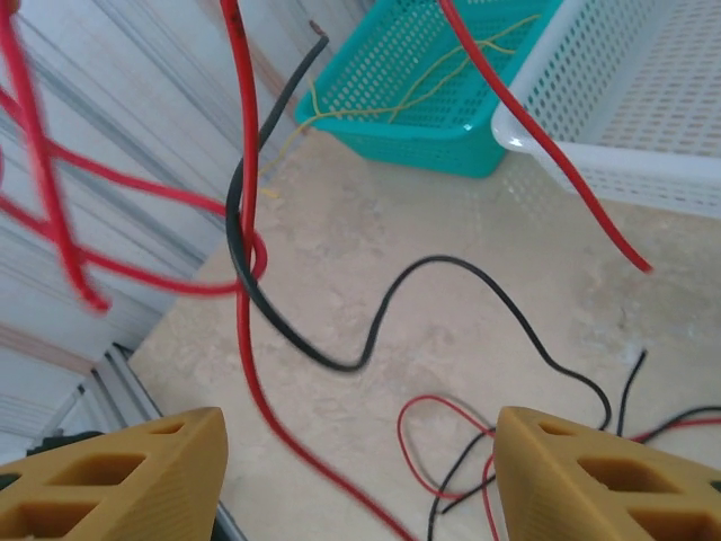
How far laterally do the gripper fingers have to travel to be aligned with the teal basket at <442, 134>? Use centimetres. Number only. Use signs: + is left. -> -6.9
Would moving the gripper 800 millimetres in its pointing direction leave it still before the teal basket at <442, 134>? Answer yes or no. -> no
